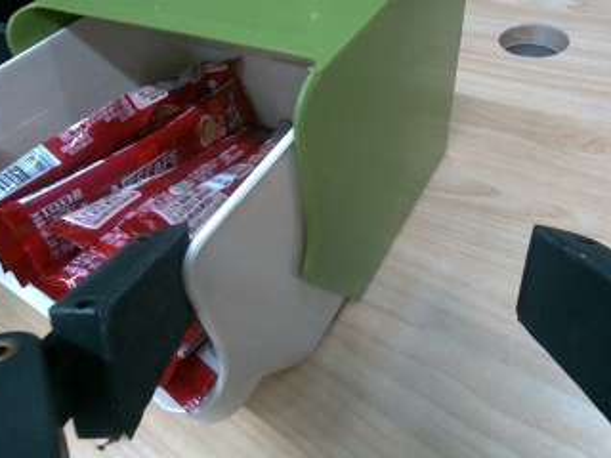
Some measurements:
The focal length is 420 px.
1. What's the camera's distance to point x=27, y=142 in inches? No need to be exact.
The depth is 7 inches.
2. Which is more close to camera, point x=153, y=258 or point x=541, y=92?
Point x=153, y=258 is nearer.
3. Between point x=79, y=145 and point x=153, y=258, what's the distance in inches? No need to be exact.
I'd say 5 inches.
